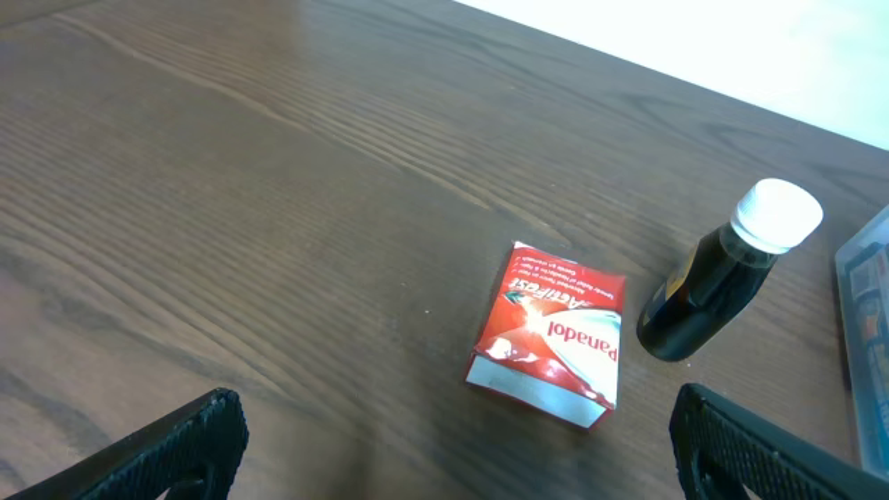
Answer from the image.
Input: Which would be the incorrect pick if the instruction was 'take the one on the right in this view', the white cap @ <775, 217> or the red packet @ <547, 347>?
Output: the red packet
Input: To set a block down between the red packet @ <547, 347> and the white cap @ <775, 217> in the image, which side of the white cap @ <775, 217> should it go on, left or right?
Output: left
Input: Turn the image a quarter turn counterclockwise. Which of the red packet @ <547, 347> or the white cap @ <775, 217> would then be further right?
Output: the red packet
